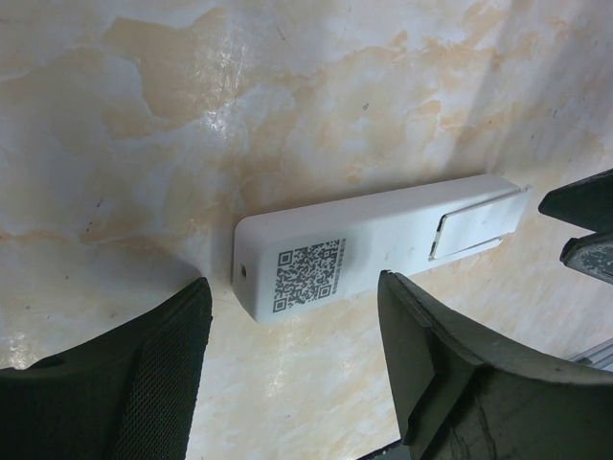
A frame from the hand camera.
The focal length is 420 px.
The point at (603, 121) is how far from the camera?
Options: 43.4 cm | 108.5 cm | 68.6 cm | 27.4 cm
27.4 cm

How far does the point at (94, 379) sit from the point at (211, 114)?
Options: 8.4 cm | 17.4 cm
8.4 cm

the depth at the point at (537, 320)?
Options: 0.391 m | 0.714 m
0.391 m

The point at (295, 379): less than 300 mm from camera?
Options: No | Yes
Yes

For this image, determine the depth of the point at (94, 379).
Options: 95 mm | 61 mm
61 mm

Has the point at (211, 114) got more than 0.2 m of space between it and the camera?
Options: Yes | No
No

